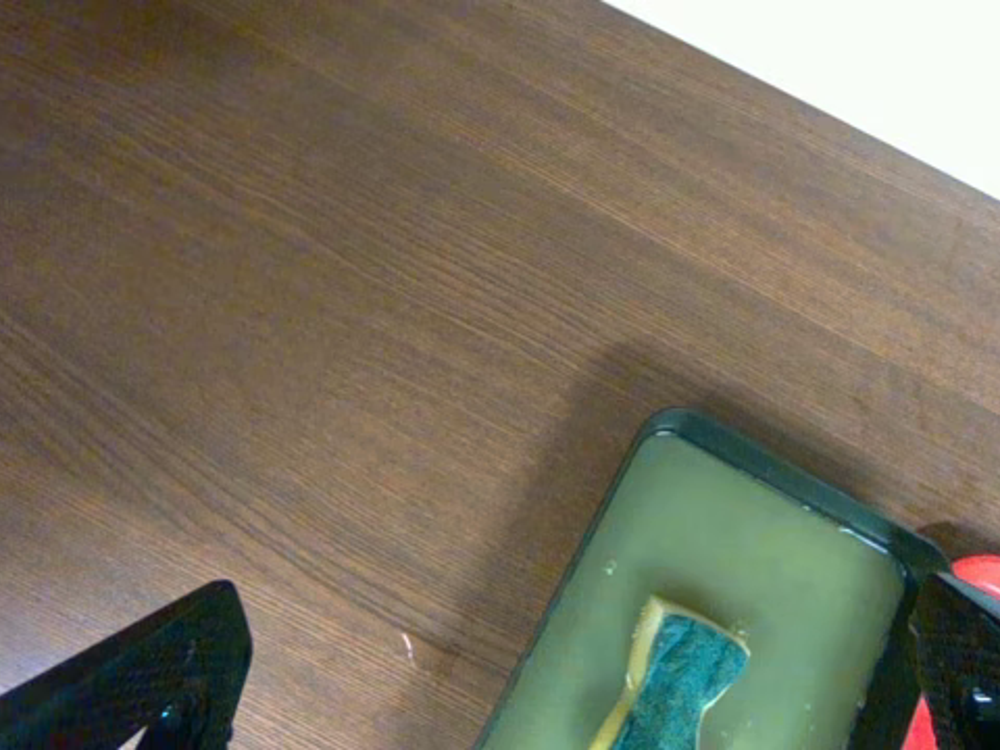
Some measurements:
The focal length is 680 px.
- sideways offset the sponge at (x=688, y=657) vs gripper
Give it in millimetres.
- It's 52 mm to the right.
- What depth would a depth sensor at the camera report for the sponge at (x=688, y=657)? Give it in millimetres.
- I'd say 337 mm.
- In the camera's picture, would you move the gripper up or down to point at the sponge at (x=688, y=657)?
- Down, toward the sponge at (x=688, y=657).
